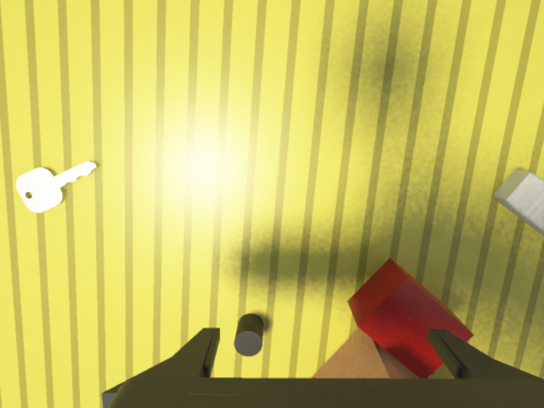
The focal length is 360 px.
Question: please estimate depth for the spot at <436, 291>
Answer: 21 cm

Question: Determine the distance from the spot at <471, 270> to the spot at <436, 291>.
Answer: 2 cm

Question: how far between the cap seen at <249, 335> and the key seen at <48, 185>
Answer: 14 cm

